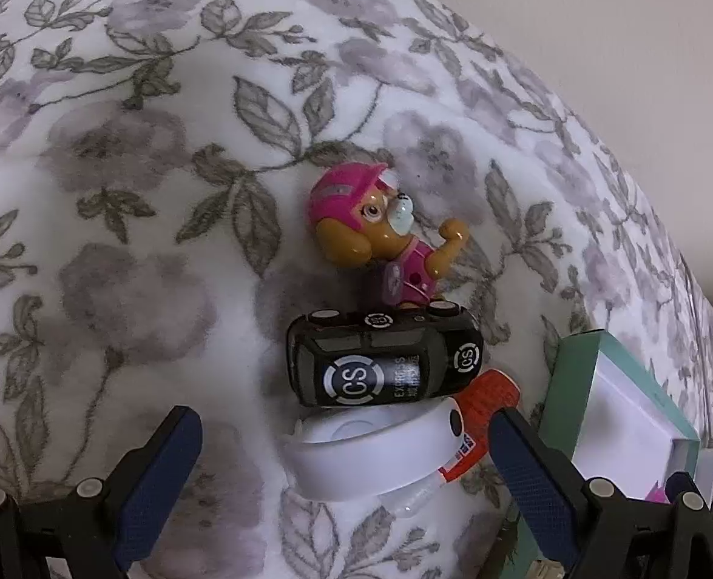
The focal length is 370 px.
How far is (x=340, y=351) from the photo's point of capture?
11.6 cm

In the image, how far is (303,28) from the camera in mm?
193

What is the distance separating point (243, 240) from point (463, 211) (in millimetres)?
116

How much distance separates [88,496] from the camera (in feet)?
0.191

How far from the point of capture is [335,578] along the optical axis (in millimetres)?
122

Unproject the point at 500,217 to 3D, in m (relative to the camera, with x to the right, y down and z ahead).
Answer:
(0.083, -0.042, 0.203)

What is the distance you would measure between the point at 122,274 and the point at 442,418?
0.129 m

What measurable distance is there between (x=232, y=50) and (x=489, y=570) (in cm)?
31.0

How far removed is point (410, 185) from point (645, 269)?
255 mm

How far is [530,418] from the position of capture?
17.6 cm

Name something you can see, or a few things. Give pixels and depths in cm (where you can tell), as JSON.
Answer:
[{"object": "black toy car", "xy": [384, 367], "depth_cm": 11.6}, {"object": "orange tube", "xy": [490, 407]}, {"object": "floral blanket", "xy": [102, 207], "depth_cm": 12.7}, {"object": "white round gadget", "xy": [369, 458], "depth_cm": 9.9}, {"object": "teal-rimmed box", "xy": [575, 376], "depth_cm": 17.0}]

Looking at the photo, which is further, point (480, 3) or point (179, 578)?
point (480, 3)

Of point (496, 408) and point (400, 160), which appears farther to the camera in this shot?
point (400, 160)

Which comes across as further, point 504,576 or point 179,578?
point 504,576

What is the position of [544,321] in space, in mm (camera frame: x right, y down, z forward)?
(109, 17, 196)

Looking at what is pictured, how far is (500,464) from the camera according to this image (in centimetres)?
10.1

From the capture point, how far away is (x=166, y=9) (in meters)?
0.163

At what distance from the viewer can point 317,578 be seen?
0.120 meters
